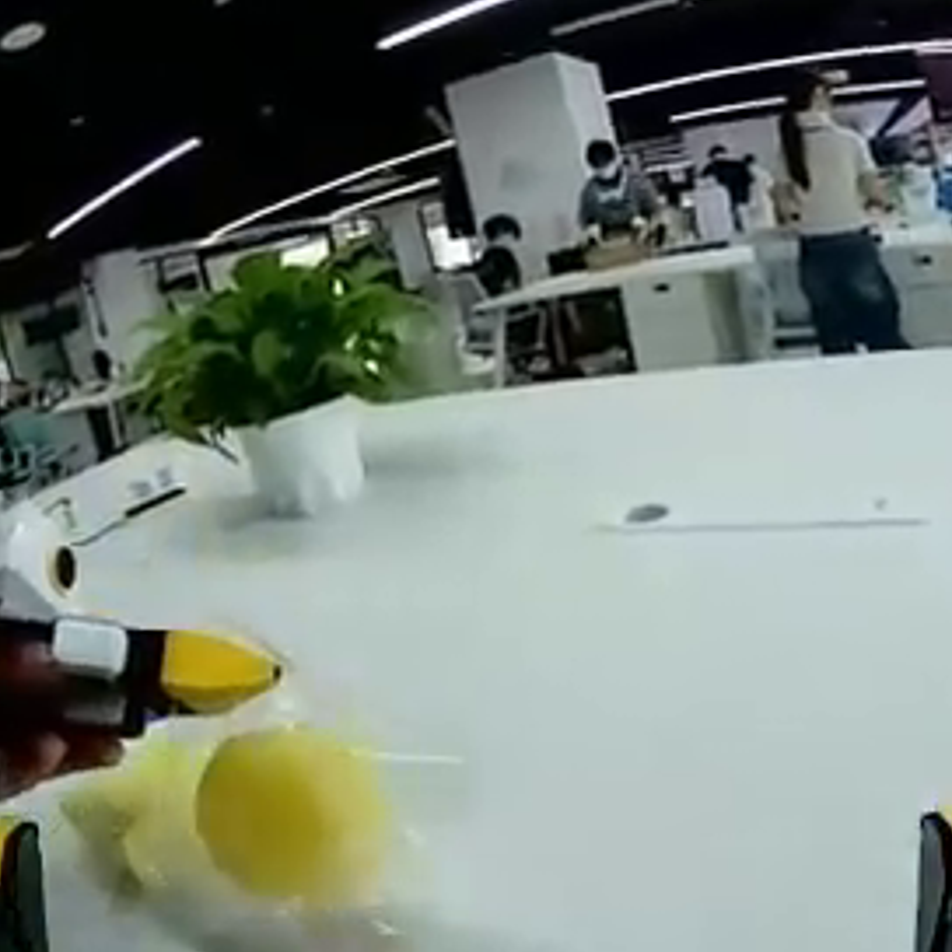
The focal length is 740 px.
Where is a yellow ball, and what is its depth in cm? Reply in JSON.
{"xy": [292, 817], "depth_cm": 27.2}
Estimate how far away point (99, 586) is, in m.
0.849
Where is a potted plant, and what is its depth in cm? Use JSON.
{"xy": [246, 369], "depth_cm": 82.4}
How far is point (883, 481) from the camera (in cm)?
59.2
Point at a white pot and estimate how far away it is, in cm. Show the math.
Location: (309, 467)
Opposite edges: (252, 479), (359, 447)
Size in the image = √((359 - 252)² + (479 - 447)²) = 112 px
Real size ≈ 14.2 cm
Depth = focal length × real size / size in the image = 740 × 14.2 / 112 = 93.8 cm
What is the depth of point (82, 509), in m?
1.303
